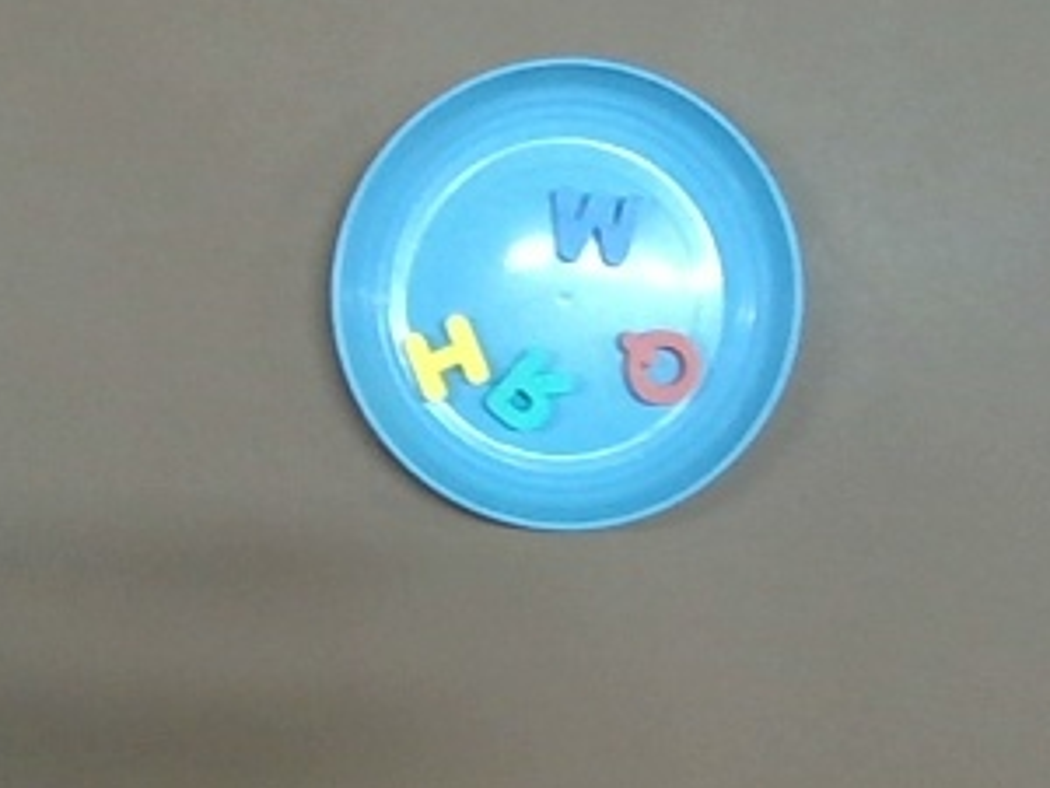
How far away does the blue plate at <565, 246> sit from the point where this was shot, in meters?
0.588 meters.
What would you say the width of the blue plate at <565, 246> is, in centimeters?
19.7 centimeters.
